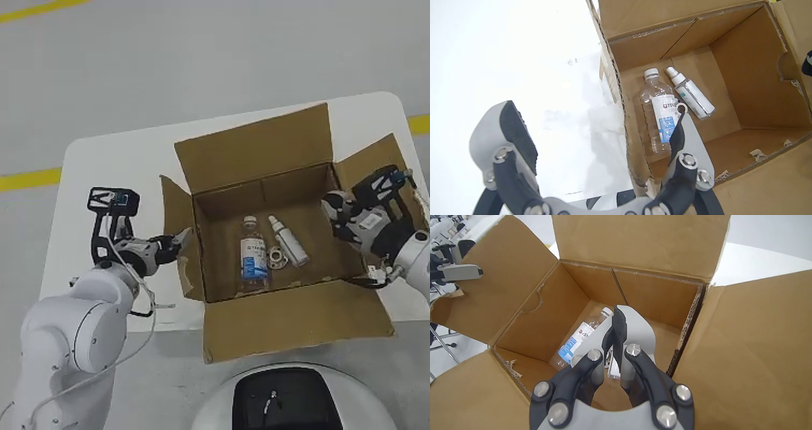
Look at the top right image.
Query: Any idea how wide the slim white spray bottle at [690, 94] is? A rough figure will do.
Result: 4 cm
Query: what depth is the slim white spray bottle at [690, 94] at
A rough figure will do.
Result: 35 cm
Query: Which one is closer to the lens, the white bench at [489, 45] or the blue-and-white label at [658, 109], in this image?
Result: The blue-and-white label
